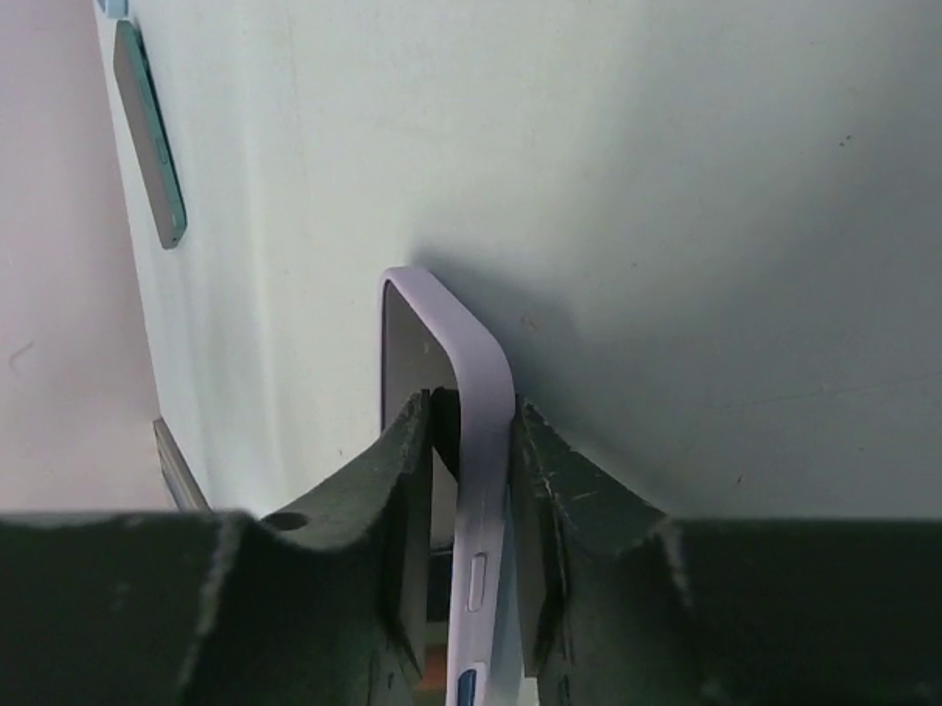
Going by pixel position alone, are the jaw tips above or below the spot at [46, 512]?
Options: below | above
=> above
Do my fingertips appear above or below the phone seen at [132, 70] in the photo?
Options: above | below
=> below
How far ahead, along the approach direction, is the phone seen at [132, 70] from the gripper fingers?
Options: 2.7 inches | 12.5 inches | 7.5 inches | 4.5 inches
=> 12.5 inches
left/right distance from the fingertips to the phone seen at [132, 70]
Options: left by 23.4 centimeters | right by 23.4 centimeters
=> left by 23.4 centimeters
